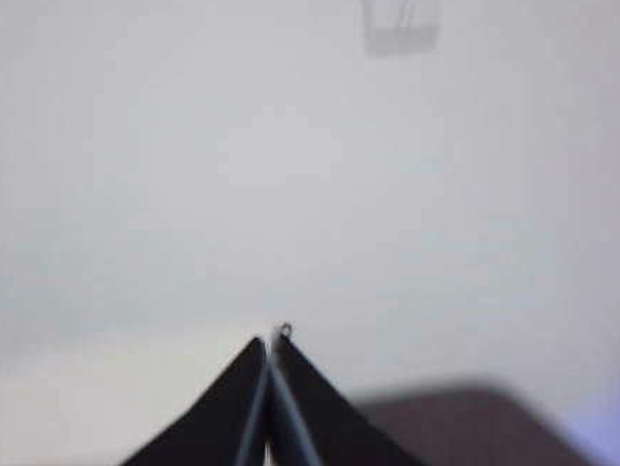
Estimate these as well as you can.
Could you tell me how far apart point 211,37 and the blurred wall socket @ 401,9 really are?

Close to 22.6 cm.

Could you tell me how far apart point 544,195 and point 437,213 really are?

Close to 14.9 cm.

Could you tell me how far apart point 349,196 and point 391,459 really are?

Close to 70.2 cm.

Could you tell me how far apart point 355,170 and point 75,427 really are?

Close to 47.1 cm.

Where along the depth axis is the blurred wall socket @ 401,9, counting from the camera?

Somewhere near 74.9 cm.

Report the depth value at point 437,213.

Around 81.8 cm.

